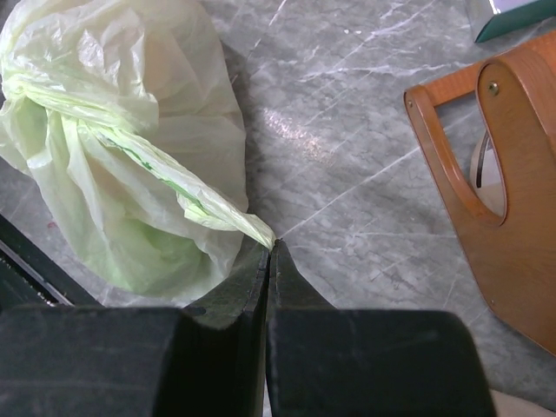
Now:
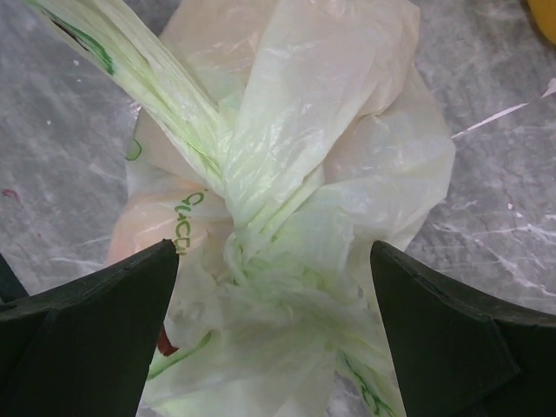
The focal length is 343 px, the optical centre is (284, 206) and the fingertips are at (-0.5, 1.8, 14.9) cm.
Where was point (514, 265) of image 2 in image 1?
[386, 66]
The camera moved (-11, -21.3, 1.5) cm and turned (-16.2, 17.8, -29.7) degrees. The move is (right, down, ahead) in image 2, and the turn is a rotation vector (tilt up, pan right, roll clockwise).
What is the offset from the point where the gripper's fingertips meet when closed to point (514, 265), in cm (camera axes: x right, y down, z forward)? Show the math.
In image 1: (386, 66)
Lens distortion: small
Without the rotation = (386, 66) rotated by (16.2, -17.8, 29.7) degrees = (371, 7)
Shift in y = 7 - 265 = -258 px
Pixels from centre = 7 - 206 = -199 px
Depth = (focal length × move down - pixels from centre × move ahead) / shift = (343 × (-21.3) - (-199) × 1.5) / (-258) = (-7305.9 - (-298.5)) / (-258) = -7007.4 / (-258) = 27.2 cm
Right of the camera ≈ 18.5 cm
Down from the camera ≈ 4.7 cm
Offset = (right, down, depth) - fingertips = (18.5, 4.7, 27.2) - (-0.5, 1.8, 14.9) = (19.0, 2.9, 12.3) cm
Between the fingers? no
